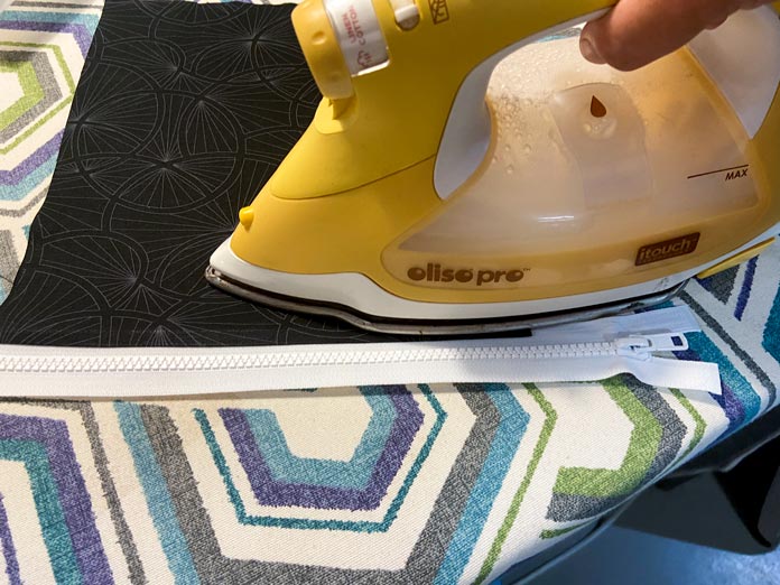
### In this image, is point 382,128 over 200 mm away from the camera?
Yes.

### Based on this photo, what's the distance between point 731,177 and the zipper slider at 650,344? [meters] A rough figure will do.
0.08 m

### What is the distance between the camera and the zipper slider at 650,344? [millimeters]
About 489 mm from the camera.

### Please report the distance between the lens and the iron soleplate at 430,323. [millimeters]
That's 491 mm.

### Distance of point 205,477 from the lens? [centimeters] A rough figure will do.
Around 45 cm.

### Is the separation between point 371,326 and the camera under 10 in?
No.

